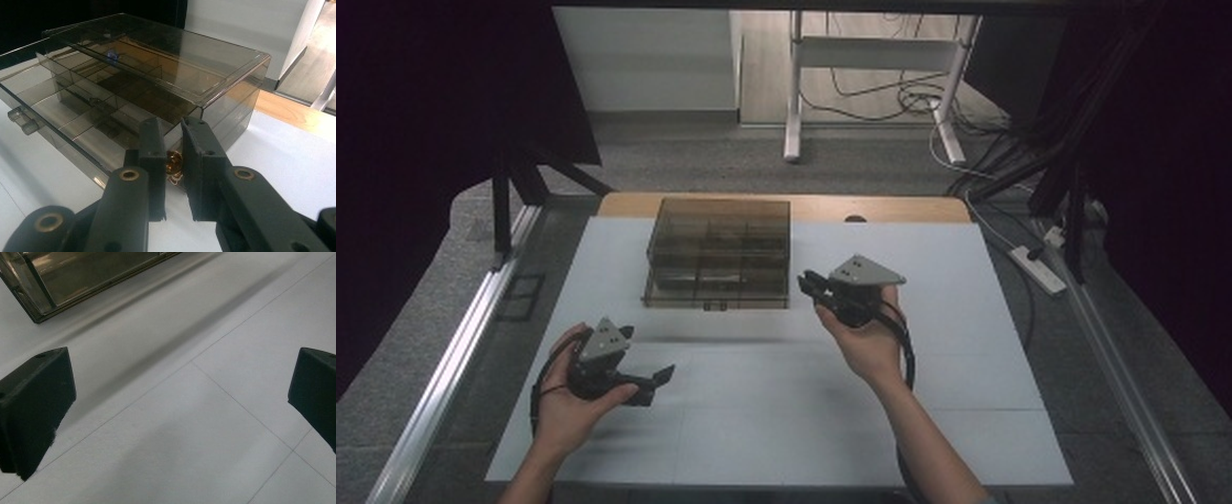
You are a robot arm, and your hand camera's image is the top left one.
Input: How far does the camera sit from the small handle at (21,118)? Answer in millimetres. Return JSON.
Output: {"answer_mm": 184}
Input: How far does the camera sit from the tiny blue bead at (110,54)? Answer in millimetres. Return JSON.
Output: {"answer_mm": 267}
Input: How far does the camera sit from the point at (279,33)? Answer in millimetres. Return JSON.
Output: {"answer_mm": 1443}
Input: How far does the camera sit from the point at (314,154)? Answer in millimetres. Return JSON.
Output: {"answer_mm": 288}
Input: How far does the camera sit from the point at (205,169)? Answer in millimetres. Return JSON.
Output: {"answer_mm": 77}
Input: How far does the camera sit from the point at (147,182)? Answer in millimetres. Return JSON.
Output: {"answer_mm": 69}
